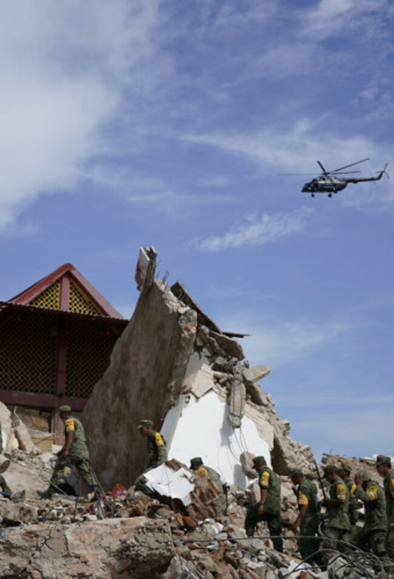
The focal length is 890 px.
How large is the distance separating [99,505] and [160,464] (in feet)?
10.7

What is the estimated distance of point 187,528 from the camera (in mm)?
10492

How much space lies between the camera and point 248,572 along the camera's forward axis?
9.45 meters

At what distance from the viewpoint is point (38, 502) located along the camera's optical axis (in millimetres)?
11500

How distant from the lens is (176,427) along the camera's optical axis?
571 inches

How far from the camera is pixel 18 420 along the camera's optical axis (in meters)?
18.5

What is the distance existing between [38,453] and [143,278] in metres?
4.66

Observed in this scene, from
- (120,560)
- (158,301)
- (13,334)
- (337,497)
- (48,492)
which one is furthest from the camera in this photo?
(13,334)

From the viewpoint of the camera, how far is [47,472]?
54.7ft

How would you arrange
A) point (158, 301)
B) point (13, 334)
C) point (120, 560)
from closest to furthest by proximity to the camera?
1. point (120, 560)
2. point (158, 301)
3. point (13, 334)

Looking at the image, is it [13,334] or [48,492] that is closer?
[48,492]

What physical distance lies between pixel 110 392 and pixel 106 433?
78 centimetres

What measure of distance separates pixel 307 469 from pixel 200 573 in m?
7.88

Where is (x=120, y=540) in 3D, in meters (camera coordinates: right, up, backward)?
(-0.65, -2.12, -7.51)

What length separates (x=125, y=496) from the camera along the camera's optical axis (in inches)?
451

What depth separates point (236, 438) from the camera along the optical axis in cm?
1489

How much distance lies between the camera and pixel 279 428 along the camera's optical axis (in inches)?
632

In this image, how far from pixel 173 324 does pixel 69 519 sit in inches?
220

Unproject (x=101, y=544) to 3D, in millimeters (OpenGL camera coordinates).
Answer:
(-807, -2160, -7512)

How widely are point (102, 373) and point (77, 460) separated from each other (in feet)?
27.1

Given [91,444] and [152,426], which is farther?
[91,444]

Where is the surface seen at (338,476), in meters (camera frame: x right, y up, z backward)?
(1.76, -2.34, -11.07)

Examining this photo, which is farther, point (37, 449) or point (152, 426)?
point (37, 449)
